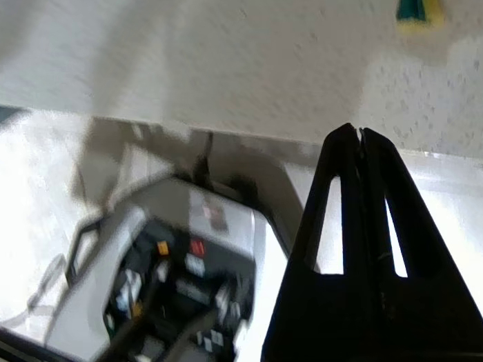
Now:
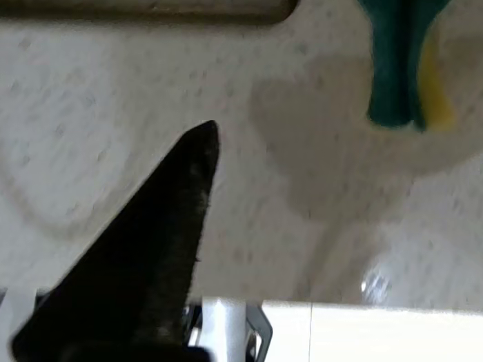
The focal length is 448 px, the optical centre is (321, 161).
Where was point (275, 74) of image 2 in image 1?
[348, 1]
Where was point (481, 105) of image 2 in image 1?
[465, 22]
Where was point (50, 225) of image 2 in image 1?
[210, 84]
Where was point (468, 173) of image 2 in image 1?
[456, 64]
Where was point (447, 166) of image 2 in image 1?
[444, 59]
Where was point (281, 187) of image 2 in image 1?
[345, 68]
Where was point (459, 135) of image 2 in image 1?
[452, 40]
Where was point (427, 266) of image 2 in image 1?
[429, 124]
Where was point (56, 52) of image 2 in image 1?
out of view
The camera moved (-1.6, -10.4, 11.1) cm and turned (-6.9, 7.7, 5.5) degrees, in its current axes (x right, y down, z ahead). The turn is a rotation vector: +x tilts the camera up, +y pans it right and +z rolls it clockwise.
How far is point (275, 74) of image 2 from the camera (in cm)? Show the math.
Same point in image 1: (348, 1)
Lens distortion: small
Without the rotation = (348, 1) rotated by (6.9, -7.7, -5.5) degrees = (268, -63)
Shift in y = -63 − 74 = -137 px
Pixels from centre = -63 − 161 = -224 px
Depth = (focal length × move down − pixels from centre × move ahead) / shift = (448 × (-10.4) − (-224) × 11.1) / (-137) = (-4659.2 − (-2486.4)) / (-137) = -2172.8 / (-137) = 15.9 cm
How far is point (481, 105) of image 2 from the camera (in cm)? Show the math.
Same point in image 1: (465, 22)
Lens distortion: small
Without the rotation = (465, 22) rotated by (6.9, -7.7, -5.5) degrees = (390, -45)
Shift in y = -45 − 105 = -150 px
Pixels from centre = -45 − 161 = -206 px
Depth = (focal length × move down − pixels from centre × move ahead) / shift = (448 × (-10.4) − (-206) × 11.1) / (-150) = (-4659.2 − (-2286.6)) / (-150) = -2372.6 / (-150) = 15.8 cm
